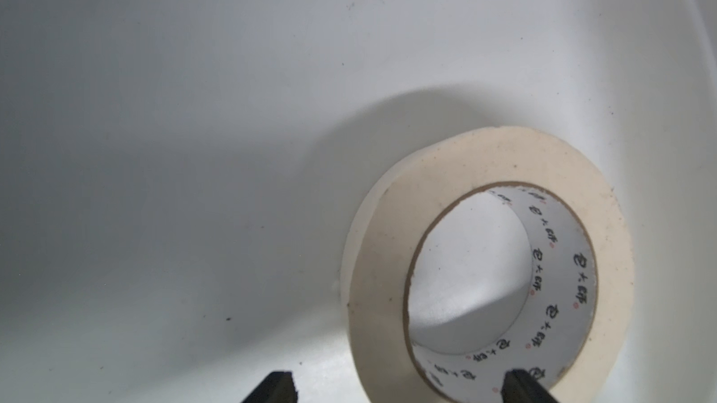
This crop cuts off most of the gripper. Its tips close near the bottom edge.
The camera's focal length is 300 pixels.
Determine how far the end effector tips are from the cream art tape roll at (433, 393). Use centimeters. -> 1.6
